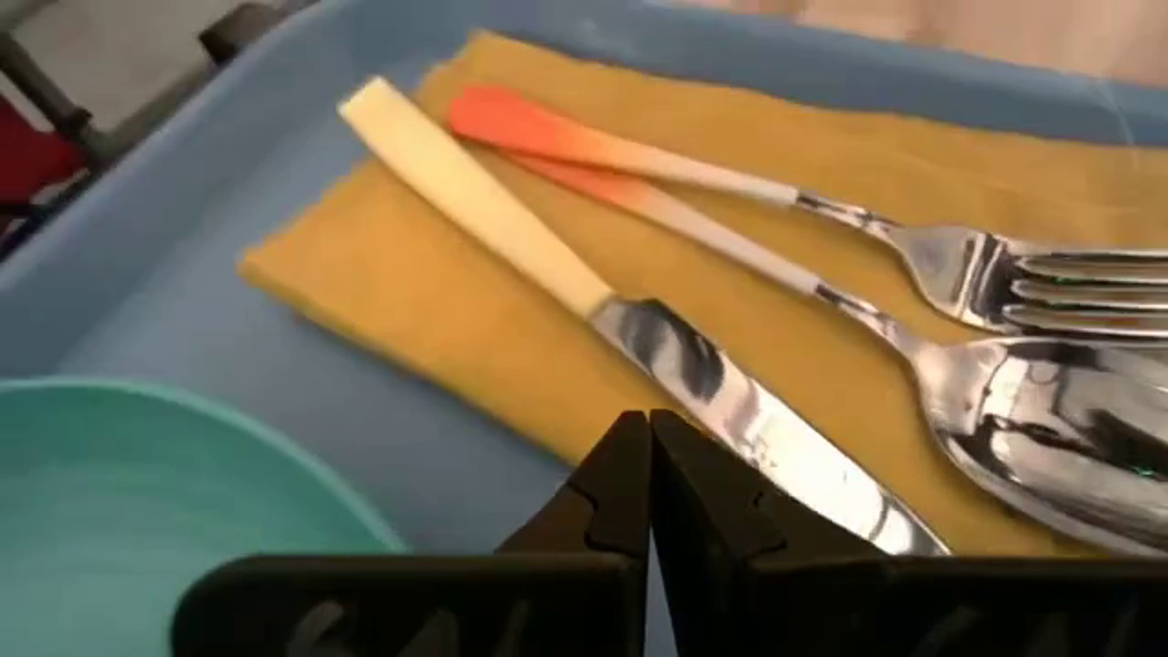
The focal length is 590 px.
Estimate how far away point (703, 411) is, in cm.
12.2
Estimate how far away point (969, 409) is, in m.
0.12
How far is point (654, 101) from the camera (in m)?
0.17
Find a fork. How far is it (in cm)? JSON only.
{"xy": [1011, 285], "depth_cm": 12.7}
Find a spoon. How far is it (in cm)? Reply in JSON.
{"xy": [1044, 407], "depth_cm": 11.3}
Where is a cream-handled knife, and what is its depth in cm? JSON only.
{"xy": [723, 398], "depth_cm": 12.3}
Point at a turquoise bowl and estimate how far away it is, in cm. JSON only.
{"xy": [156, 490], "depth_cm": 14.3}
